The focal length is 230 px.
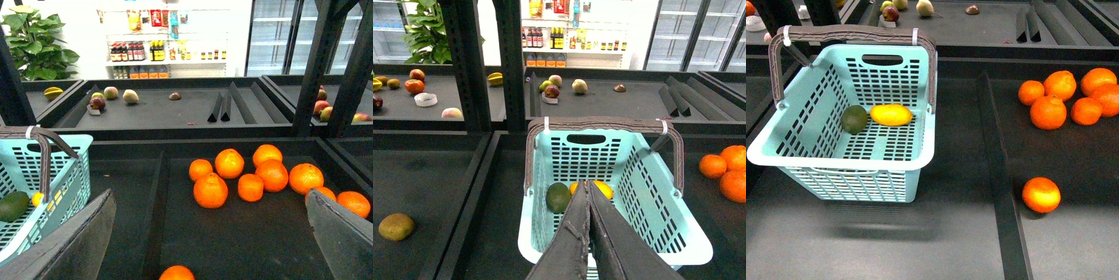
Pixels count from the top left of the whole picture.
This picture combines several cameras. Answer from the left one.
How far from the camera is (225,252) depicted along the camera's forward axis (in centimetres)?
53.7

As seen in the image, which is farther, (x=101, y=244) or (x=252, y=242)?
(x=252, y=242)

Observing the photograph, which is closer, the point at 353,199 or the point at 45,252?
the point at 45,252

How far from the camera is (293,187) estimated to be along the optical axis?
2.210ft

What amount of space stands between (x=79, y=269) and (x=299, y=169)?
699mm

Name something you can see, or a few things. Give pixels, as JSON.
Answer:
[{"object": "basket", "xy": [53, 193]}]

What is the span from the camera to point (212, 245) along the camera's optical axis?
1.821 ft

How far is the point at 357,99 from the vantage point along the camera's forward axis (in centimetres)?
77.5

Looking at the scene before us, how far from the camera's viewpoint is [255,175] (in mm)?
677

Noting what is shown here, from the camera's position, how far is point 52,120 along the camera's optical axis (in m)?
1.075

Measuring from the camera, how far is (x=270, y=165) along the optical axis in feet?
2.252

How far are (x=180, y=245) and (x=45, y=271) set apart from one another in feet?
1.777

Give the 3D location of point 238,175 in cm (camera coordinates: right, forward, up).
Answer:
(16.9, 75.6, -10.8)

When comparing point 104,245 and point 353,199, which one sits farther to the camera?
point 353,199

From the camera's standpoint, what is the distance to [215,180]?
641 mm

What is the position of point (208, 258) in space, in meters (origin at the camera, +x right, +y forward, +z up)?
(0.050, 0.526, -0.264)

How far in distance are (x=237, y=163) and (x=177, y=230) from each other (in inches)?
10.82

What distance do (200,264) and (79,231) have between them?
20.04 inches
